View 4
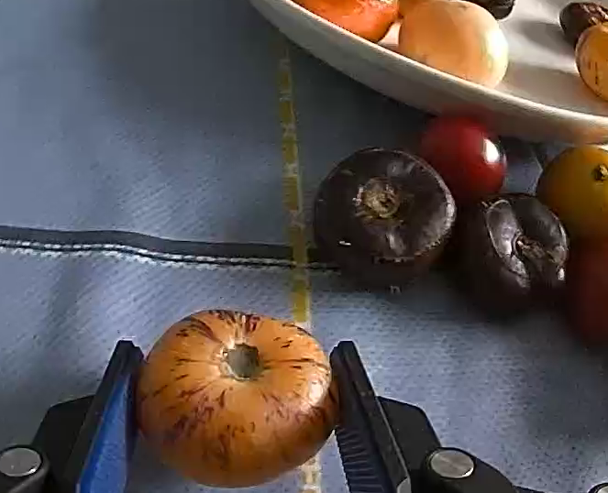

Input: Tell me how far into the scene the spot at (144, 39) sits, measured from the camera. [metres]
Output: 0.229
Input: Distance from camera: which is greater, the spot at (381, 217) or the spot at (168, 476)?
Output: spot at (381, 217)
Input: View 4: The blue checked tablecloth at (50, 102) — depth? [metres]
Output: 0.195
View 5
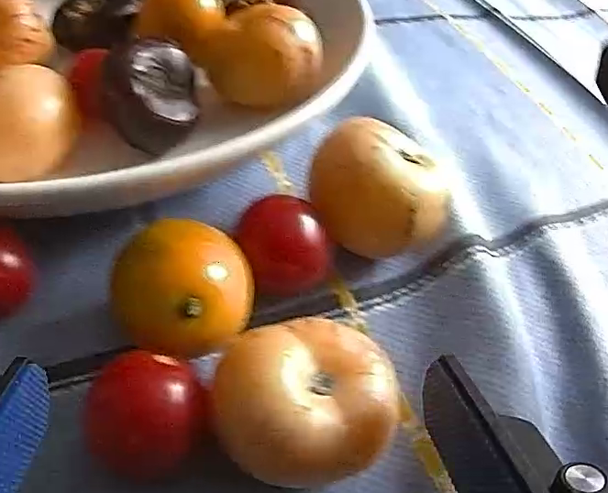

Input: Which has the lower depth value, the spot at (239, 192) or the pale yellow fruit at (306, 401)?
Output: pale yellow fruit at (306, 401)
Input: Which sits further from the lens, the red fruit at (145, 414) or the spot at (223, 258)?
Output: spot at (223, 258)
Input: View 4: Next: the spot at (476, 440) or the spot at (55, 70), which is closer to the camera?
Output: spot at (476, 440)
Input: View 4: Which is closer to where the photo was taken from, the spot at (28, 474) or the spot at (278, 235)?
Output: spot at (28, 474)
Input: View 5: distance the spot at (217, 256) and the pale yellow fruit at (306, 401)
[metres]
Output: 0.043
